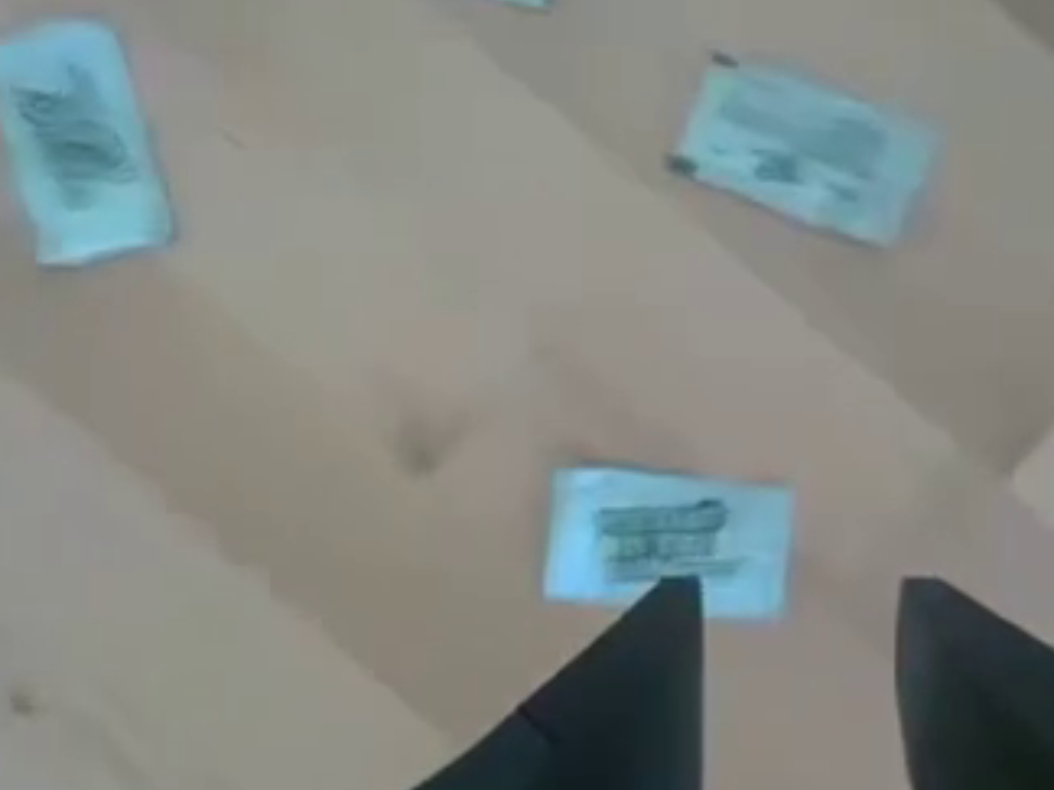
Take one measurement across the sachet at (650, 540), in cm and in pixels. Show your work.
Actual size ≈ 6.3 cm
Opposite edges: (547, 529), (793, 557)
Size in pixels = √((793 − 547)² + (557 − 529)²) = 248 px
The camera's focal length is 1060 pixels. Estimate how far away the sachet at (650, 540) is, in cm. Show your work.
Depth = focal length × actual size / size in pixels = 1060 × 6.3 / 248 = 26.9 cm
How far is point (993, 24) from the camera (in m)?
0.272
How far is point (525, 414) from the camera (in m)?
0.268
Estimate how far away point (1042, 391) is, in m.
0.270
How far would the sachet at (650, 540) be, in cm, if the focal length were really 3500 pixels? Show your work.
Depth = focal length × actual size / size in pixels = 3500 × 6.3 / 248 = 88.9 cm
